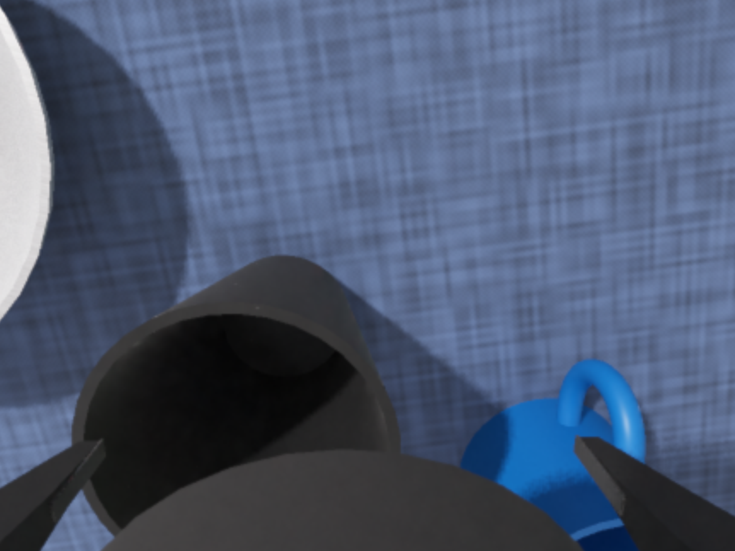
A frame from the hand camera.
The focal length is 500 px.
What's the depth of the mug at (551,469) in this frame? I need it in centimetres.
19 centimetres
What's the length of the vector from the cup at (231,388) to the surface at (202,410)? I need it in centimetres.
2 centimetres
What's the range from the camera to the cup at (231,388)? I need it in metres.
0.20 metres
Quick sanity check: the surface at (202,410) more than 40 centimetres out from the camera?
no
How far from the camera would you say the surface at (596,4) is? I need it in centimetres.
19 centimetres
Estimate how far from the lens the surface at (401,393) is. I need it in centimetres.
24 centimetres
